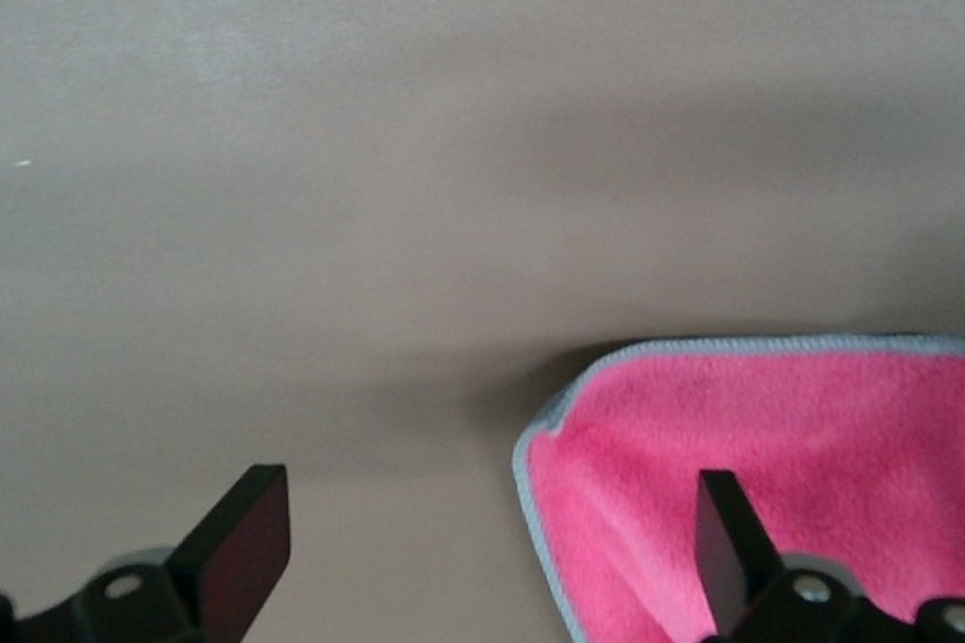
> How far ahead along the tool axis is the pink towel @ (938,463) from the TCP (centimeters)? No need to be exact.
6 centimeters.
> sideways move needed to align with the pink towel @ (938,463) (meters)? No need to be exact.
Right 0.14 meters.
